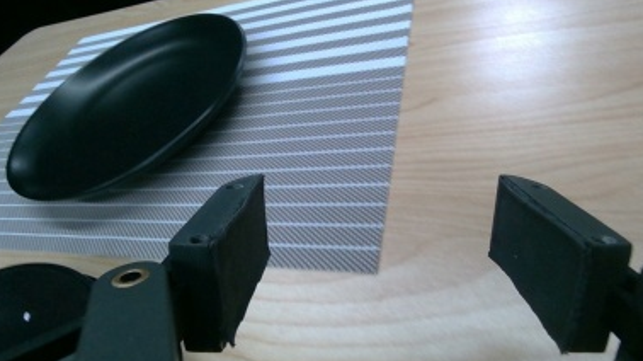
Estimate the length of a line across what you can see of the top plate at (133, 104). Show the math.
Physical size: about 20.0 cm
Opposite edges: (14, 190), (241, 31)
Size in pixels = sqrt((241 - 14)^2 + (190 - 31)^2) = 277 px
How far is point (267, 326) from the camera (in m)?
0.17
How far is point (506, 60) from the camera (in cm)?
23.3
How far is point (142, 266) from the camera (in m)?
0.07
